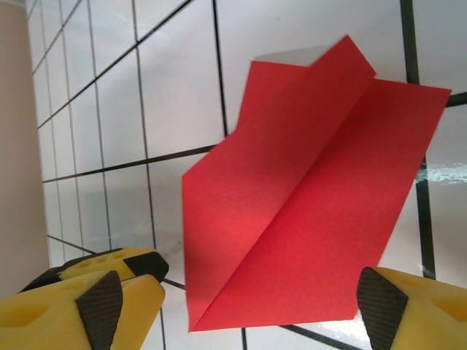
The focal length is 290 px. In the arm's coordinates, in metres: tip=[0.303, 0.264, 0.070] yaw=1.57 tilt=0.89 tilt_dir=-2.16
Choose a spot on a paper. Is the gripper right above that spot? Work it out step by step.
Paper: at (292, 204)
Going straight down, the gripper lands at: (325, 250)
Offset right in the image ≈ -0.015 m
Offset up in the image ≈ 0.020 m
Image right, in the arm's axes = (cos(yaw), sin(yaw)) = (cos(1.57), sin(1.57)) = (0.001, 1.000)
Image up, in the arm's axes = (-sin(yaw), cos(yaw)) = (-1.000, 0.001)
Move = offset right × image right + offset up × image up = -0.015 × (0.001, 1.000) + 0.020 × (-1.000, 0.001) = (-0.020, -0.015) m
Goal = tip + move = (0.303, 0.264) + (-0.020, -0.015) = (0.283, 0.249) m
Distance to move = √((-0.020)² + (-0.015)²) = 0.025 m
Lined up (within 0.02 m)? 0.025 ≥ 0.02, so no
